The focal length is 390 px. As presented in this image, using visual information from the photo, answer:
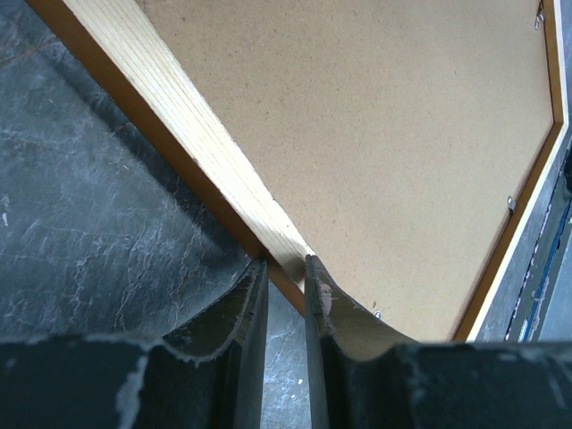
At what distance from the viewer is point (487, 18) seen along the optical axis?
0.253 m

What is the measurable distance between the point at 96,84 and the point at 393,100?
139 millimetres

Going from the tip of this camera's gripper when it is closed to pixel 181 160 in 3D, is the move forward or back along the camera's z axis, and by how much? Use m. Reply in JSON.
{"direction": "back", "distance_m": 0.031}

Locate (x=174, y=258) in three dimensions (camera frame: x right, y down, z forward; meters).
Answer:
(-0.039, 0.015, 0.134)

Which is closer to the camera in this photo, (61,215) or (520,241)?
(61,215)

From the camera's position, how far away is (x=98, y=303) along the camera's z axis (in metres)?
0.119

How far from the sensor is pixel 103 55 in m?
0.095

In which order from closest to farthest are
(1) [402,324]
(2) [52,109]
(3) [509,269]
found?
(2) [52,109], (1) [402,324], (3) [509,269]

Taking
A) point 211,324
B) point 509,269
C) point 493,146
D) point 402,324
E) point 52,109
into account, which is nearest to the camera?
point 211,324

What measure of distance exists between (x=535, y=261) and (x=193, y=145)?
46.1 centimetres

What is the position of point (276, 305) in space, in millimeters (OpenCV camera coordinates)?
(-4, 40, 171)

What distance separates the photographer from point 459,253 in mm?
271

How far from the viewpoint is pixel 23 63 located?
0.322 feet

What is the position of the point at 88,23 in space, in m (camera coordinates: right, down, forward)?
(-0.046, -0.044, 0.090)

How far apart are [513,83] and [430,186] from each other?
0.141 m

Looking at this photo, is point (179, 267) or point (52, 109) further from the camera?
point (179, 267)

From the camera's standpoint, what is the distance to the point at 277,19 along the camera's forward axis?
0.457 feet

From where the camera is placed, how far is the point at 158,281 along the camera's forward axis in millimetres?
131

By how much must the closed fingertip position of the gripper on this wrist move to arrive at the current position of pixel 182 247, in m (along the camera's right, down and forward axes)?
(-0.036, -0.008, -0.013)

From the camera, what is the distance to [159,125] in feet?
0.351

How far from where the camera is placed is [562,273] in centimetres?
52.9

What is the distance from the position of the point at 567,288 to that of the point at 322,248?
563 mm

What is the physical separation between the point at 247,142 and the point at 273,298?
0.070m

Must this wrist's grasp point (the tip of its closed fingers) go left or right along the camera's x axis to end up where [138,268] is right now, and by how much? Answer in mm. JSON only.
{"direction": "left", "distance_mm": 48}

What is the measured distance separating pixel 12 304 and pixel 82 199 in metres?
0.033

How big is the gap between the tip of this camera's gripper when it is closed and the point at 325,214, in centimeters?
3.5

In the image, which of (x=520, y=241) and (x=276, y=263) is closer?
(x=276, y=263)
